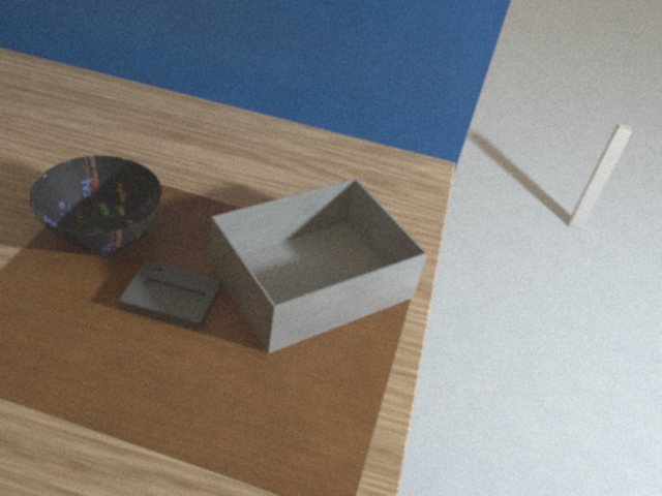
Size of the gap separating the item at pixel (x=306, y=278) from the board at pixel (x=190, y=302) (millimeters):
5
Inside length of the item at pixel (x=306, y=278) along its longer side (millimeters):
196
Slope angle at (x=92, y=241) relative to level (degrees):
67
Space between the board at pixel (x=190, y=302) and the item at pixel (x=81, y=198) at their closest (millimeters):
29
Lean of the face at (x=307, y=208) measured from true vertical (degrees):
0
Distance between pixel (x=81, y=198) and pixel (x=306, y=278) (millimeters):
304
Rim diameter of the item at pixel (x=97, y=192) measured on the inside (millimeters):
146
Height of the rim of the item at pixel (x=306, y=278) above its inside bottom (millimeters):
73
